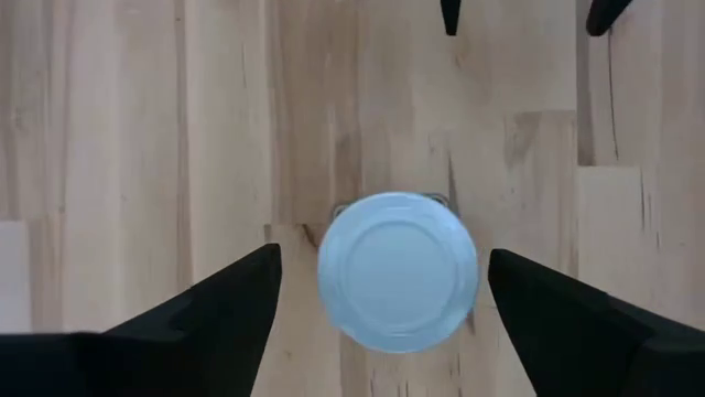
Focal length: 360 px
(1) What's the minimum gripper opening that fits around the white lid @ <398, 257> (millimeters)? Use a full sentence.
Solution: The width of the white lid @ <398, 257> is 43 mm.
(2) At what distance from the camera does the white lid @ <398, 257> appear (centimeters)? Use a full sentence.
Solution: The range from the camera to the white lid @ <398, 257> is 9.6 cm.
